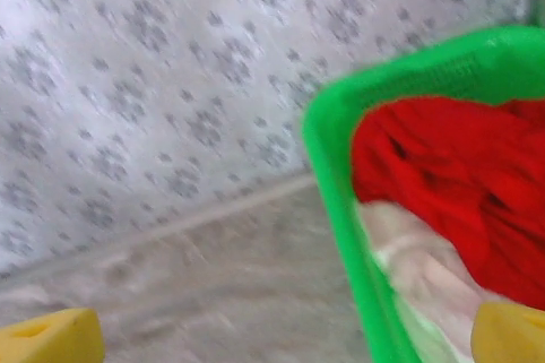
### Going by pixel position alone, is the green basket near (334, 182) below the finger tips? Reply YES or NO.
NO.

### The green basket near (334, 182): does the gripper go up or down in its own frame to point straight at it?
In the end effector's frame, the vertical direction toward the green basket near (334, 182) is down.

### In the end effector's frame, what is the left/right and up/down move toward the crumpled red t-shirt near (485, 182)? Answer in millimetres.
Shift 156 millimetres to the right and 89 millimetres down.

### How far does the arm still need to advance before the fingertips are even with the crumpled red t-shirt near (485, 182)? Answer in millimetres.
Approx. 230 millimetres.

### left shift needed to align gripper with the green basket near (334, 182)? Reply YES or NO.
NO

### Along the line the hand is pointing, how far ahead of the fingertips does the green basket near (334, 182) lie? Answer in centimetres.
About 26.5 centimetres, forward only.

